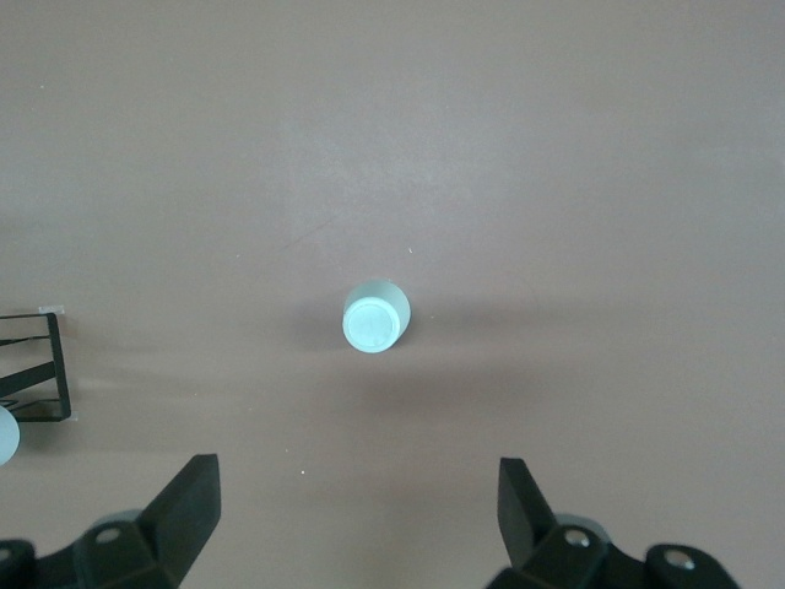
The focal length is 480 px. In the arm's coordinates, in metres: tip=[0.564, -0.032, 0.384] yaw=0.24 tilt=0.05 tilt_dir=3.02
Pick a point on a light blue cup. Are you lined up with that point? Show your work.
Light blue cup: at (377, 312)
Where the gripper would land: (395, 326)
Offset right in the image ≈ -0.017 m
Offset up in the image ≈ 0.014 m
Image right, in the arm's axes = (cos(yaw), sin(yaw)) = (cos(0.24), sin(0.24)) = (0.971, 0.238)
Image up, in the arm's axes = (-sin(yaw), cos(yaw)) = (-0.238, 0.971)
Move = offset right × image right + offset up × image up = -0.017 × (0.971, 0.238) + 0.014 × (-0.238, 0.971) = (-0.020, 0.010) m
Target = tip + move = (0.564, -0.032) + (-0.020, 0.010) = (0.544, -0.022) m
Length of the move = √((-0.020)² + 0.010²) = 0.022 m
Lined up (within 0.02 m)? 0.022 ≥ 0.02, so no
